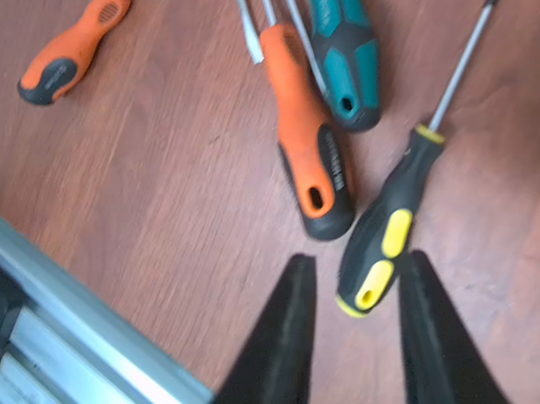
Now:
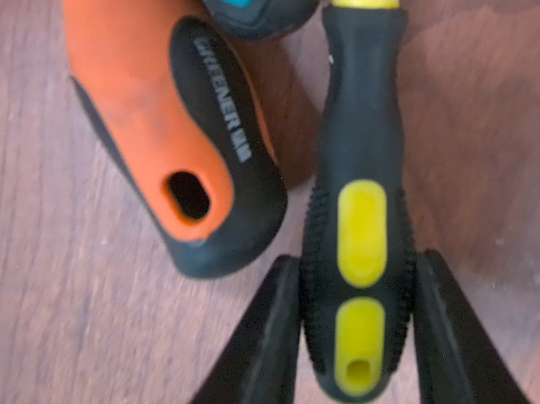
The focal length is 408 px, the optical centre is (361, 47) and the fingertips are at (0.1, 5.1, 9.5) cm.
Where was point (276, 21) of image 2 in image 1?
[361, 125]
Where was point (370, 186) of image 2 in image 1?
[406, 212]
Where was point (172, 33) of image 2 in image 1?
[318, 129]
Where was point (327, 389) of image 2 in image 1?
[349, 304]
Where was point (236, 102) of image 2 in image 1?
[339, 162]
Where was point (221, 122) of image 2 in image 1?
[331, 170]
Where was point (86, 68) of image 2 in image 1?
[284, 138]
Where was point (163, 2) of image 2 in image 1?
[317, 116]
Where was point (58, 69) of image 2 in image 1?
[261, 138]
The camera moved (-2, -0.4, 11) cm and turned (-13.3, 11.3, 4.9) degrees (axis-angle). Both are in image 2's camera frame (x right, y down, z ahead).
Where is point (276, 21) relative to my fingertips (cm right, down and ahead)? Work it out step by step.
In image 1: (361, 125)
Lens distortion: small, but non-square pixels can throw off triangulation
Estimated depth ≈ 7.6 cm
Right of the camera = (x − centre x) × depth ÷ focal length = (276 − 361) × 7.6 ÷ 408 = -1.6 cm
Down from the camera = (y − centre y) × depth ÷ focal length = (21 − 47) × 7.6 ÷ 408 = -0.5 cm
From the fingertips = (right, down, depth) − fingertips = (-1.6, -0.5, 7.6) − (0.1, 5.1, 9.5) = (-1.7, -5.6, -1.9) cm
Would the fingertips close on that exact spot? no
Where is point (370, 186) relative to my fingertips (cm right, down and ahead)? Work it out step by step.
In image 1: (406, 212)
Lens distortion: small, but non-square pixels can throw off triangulation
Estimated depth ≈ 8.3 cm
Right of the camera ≈ 0.2 cm
Down from the camera ≈ 2.6 cm
From the fingertips = (right, down, depth) − fingertips = (0.2, 2.6, 8.3) − (0.1, 5.1, 9.5) = (0.1, -2.5, -1.2) cm
Would the fingertips close on that exact spot? no
